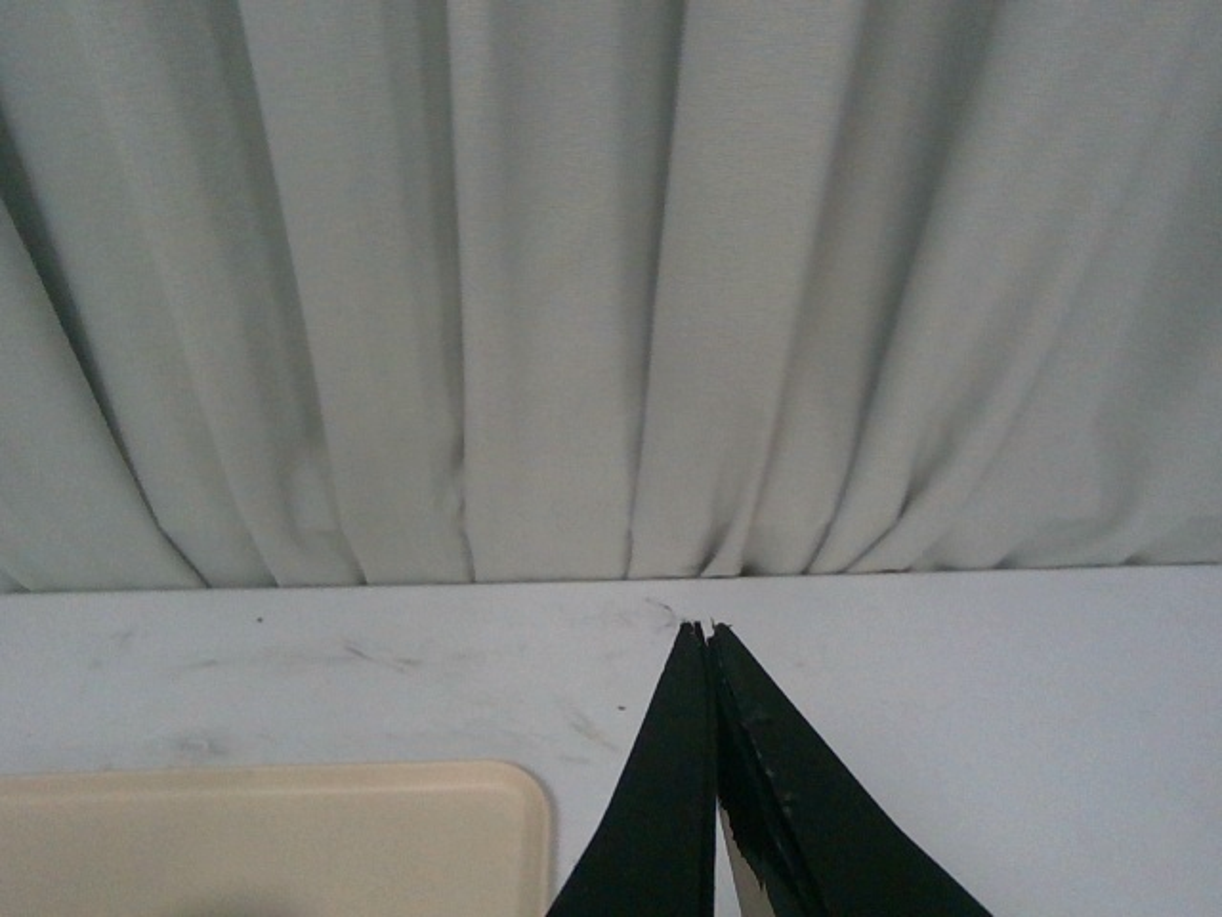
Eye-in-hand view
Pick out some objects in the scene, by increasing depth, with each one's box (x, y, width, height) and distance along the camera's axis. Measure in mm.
1. beige plastic tray: [0, 762, 550, 155], 356 mm
2. white curtain: [0, 0, 1222, 590], 372 mm

